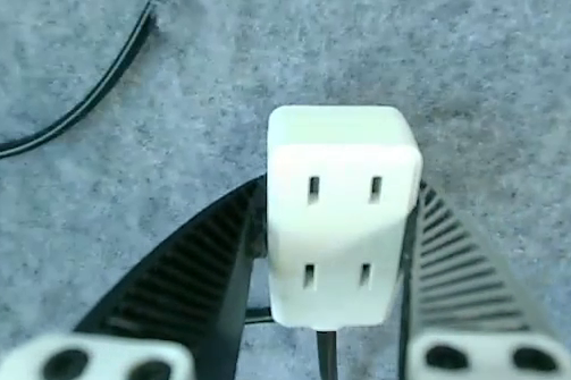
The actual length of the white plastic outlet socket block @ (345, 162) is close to 5 centimeters.
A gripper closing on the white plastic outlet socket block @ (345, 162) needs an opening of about 3 centimeters.
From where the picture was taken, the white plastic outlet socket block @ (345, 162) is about 11 centimeters away.
